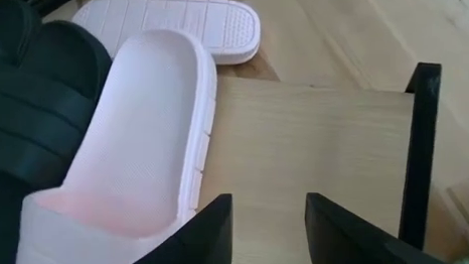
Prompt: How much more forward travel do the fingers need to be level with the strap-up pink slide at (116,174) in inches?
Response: That'd be 3.7 inches.

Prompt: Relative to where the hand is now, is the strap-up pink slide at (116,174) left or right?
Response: Left.

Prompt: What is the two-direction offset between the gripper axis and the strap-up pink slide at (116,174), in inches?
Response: You'd move 3.6 inches to the left and 1.2 inches down.

